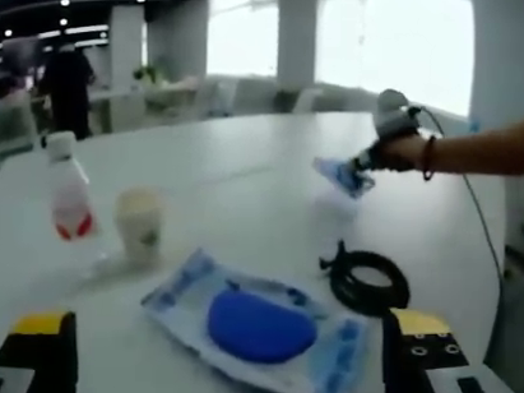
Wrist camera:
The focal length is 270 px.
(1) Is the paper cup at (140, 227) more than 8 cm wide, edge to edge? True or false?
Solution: False.
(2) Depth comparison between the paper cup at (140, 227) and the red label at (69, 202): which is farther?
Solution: The paper cup.
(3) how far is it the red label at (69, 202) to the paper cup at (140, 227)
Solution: 8.7 cm.
